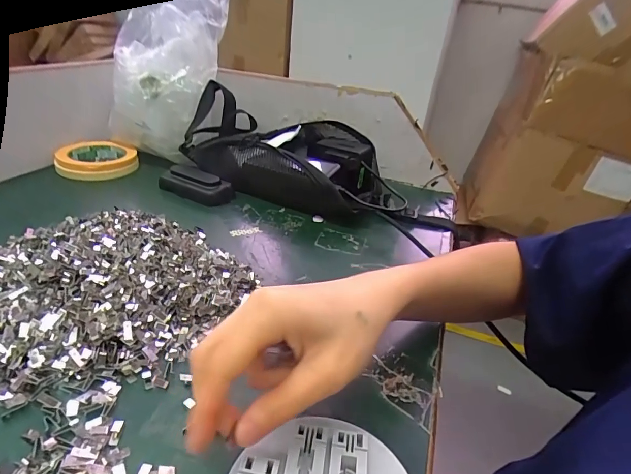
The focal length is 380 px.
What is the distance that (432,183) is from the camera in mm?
617

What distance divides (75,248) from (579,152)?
1373mm

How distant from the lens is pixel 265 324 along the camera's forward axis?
19.6 centimetres

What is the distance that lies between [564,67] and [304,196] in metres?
1.147

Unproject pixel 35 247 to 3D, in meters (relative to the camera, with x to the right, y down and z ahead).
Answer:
(-0.269, 0.010, 0.369)

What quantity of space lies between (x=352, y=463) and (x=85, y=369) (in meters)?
0.192

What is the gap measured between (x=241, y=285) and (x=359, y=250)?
0.151 metres

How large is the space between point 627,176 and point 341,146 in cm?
116.9

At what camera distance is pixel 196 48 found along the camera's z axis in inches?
22.05

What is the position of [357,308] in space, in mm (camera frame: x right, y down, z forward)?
(24, 41, 217)

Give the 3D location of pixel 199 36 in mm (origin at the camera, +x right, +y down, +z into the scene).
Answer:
(-167, -288, 551)

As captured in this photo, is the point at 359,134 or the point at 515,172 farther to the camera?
the point at 515,172

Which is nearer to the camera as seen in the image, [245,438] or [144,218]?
[245,438]

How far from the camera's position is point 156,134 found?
1.895ft

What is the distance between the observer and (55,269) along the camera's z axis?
1.084 feet

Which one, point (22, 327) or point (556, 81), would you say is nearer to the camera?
point (22, 327)

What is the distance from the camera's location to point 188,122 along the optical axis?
1.934 ft

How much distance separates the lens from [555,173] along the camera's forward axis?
1240mm

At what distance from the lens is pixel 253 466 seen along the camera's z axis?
0.207m

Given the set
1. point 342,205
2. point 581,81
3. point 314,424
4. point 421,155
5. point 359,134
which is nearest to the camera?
point 314,424

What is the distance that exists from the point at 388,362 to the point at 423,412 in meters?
0.047

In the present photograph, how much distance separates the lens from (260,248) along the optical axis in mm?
427

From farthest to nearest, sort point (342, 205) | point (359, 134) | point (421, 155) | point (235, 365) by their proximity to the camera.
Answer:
point (421, 155), point (359, 134), point (342, 205), point (235, 365)
